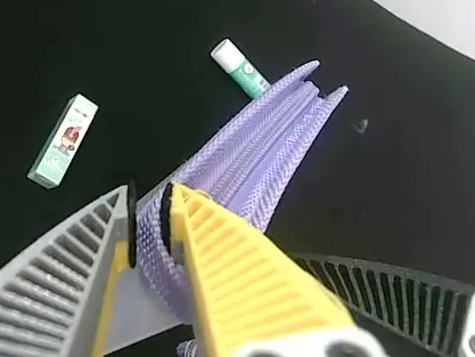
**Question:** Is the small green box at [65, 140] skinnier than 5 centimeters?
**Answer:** yes

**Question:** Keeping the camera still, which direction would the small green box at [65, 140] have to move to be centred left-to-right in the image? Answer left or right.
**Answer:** right

